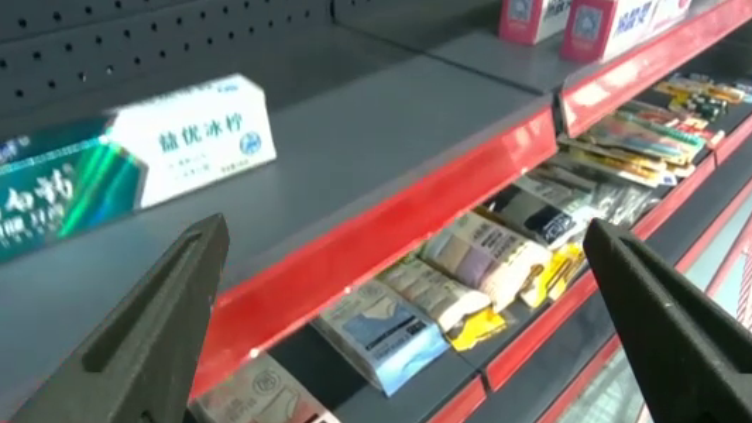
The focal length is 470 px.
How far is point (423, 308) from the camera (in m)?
0.724
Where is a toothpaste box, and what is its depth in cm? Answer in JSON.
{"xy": [19, 193], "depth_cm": 25.2}
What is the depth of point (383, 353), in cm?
65.7
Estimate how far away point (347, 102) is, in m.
0.399
